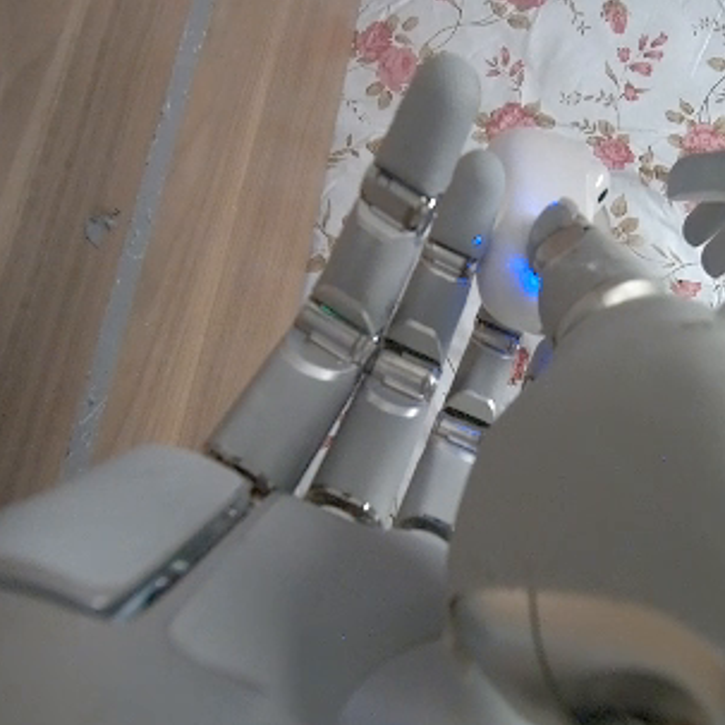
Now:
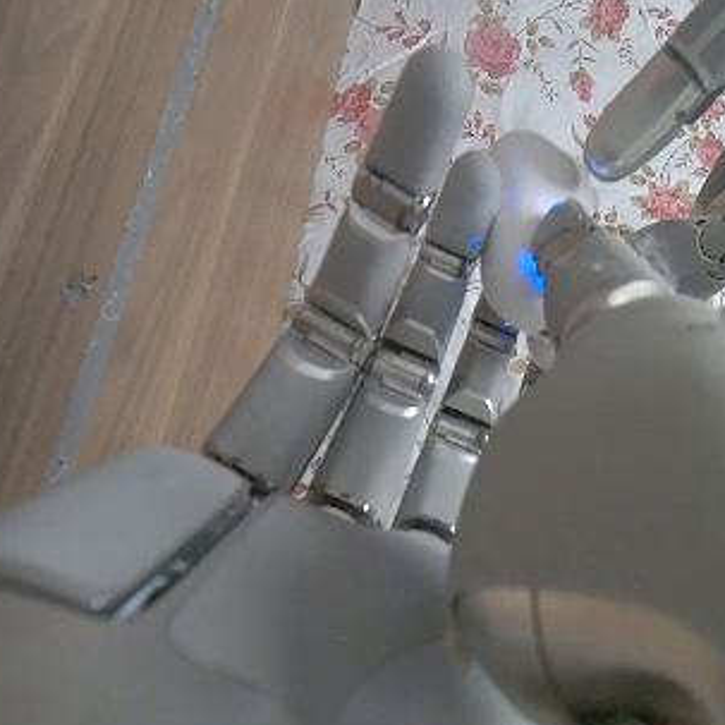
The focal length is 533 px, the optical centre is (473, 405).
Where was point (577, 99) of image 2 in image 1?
[611, 31]
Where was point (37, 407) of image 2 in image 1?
[65, 345]
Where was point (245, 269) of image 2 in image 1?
[268, 215]
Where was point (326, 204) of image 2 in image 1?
[348, 150]
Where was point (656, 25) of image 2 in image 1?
out of view
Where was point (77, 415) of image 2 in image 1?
[106, 355]
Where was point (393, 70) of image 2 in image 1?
[415, 6]
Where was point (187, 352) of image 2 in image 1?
[213, 298]
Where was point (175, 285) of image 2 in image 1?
[199, 227]
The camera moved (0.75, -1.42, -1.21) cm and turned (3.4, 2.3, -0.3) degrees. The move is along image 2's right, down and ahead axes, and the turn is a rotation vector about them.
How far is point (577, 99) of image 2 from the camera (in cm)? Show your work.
Match in image 1: (611, 31)
Lens distortion: small, but non-square pixels can throw off triangulation
Estimated depth ≈ 72.0 cm
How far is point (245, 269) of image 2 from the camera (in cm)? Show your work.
Match in image 1: (268, 215)
Lens distortion: small, but non-square pixels can throw off triangulation
Estimated depth ≈ 49.0 cm
